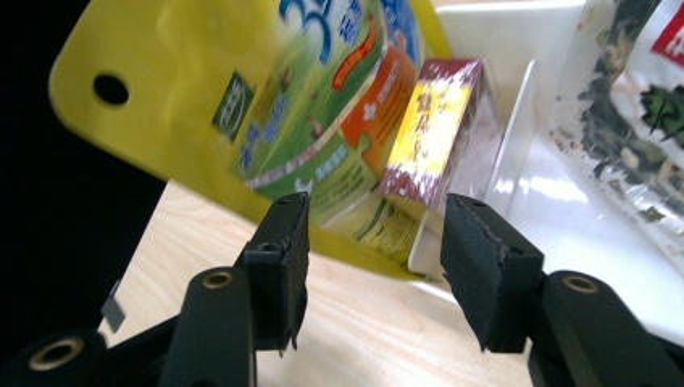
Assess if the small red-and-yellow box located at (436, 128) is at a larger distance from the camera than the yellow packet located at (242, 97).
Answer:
yes
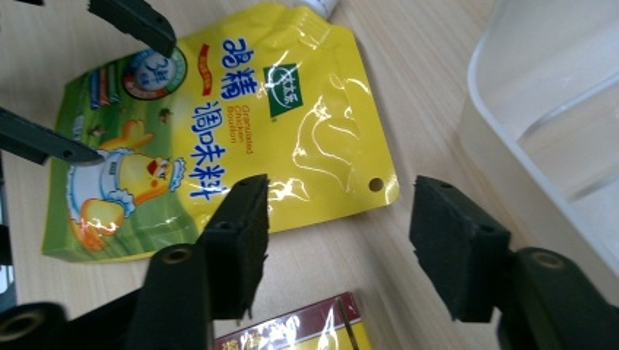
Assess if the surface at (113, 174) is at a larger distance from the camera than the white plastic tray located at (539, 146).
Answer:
yes
